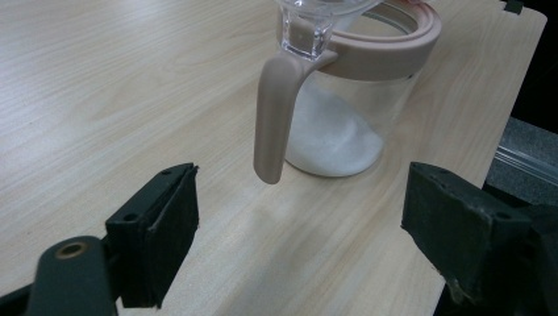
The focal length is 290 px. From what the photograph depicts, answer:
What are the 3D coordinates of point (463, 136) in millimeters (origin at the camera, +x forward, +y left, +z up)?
(219, -143, 17)

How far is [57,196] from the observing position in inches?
6.37

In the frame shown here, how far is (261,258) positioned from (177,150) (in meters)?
0.092

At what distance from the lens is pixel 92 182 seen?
16.9cm

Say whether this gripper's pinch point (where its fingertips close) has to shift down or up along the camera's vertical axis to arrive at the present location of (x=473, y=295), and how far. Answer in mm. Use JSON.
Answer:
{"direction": "down", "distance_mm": 25}

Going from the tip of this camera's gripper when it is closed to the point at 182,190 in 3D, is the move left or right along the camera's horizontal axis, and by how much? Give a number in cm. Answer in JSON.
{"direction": "left", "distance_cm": 3.8}

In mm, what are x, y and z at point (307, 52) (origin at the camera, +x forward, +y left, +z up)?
(111, -11, 41)

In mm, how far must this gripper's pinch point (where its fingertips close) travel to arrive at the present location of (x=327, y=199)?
65

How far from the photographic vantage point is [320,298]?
0.449ft

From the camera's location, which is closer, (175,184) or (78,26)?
(175,184)

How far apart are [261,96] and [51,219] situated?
13.3 cm

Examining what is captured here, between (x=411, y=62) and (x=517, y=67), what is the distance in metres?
0.258

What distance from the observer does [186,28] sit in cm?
29.9

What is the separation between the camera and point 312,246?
0.503 feet

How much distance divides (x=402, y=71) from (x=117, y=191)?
16.5cm

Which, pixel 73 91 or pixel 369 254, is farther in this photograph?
pixel 73 91

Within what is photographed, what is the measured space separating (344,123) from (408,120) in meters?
0.102

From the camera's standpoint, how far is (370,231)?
0.162 metres

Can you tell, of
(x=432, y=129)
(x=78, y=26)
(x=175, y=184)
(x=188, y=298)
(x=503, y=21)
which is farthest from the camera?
(x=503, y=21)

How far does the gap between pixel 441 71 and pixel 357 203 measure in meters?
0.191

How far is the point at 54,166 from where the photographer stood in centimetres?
17.5

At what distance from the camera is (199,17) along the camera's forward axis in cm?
31.8

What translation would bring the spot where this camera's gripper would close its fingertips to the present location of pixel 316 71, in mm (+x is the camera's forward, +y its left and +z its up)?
(17, -7, 47)

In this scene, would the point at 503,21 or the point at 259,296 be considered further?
the point at 503,21

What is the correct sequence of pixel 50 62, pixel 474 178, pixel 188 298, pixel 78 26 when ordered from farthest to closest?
pixel 78 26, pixel 50 62, pixel 474 178, pixel 188 298

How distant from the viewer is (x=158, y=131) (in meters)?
0.201

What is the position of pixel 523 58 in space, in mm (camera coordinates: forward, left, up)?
(305, -263, 107)
